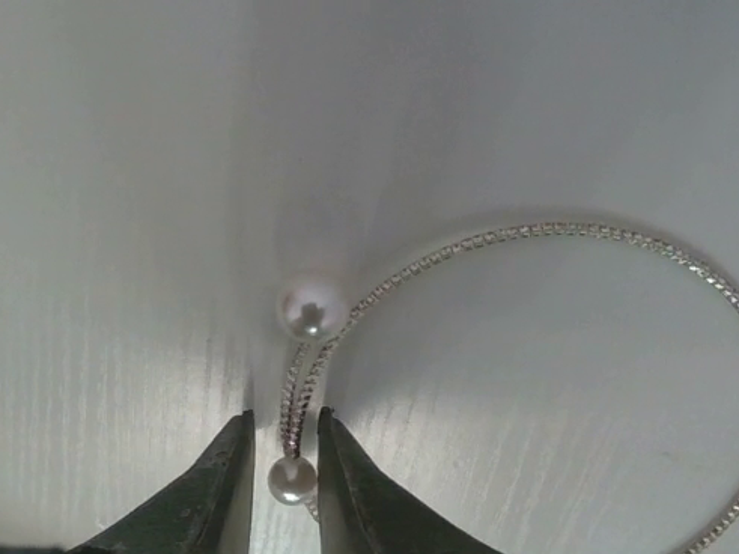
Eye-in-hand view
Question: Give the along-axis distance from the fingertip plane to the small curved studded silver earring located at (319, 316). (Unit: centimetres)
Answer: 1.4 centimetres

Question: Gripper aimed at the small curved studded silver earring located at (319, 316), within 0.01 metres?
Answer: no

